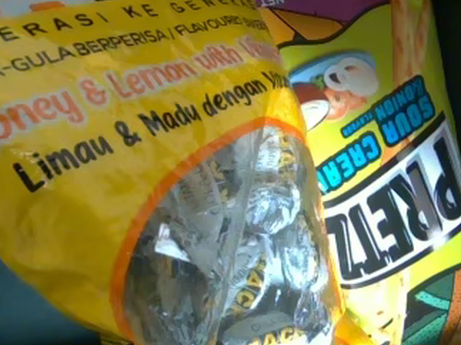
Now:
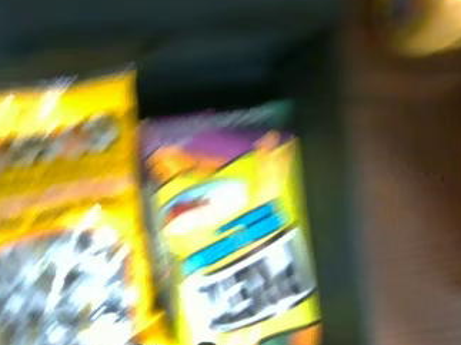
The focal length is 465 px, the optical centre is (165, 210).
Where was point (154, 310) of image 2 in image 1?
hidden
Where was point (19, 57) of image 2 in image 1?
out of view
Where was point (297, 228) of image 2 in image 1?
[447, 119]
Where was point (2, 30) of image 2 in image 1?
out of view
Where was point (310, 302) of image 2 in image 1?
out of view
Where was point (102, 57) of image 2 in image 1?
out of view
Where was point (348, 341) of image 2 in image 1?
out of view
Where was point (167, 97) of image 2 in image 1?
out of view
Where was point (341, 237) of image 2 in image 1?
out of view
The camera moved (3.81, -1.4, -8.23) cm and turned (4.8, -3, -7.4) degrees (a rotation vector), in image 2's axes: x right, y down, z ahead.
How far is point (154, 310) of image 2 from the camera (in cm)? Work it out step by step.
Same point in image 1: hidden, so can't triangulate
Depth by eye ≈ 22.7 cm
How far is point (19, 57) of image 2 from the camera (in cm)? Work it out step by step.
Same point in image 1: out of view, so can't triangulate
Depth by eye ≈ 16.9 cm
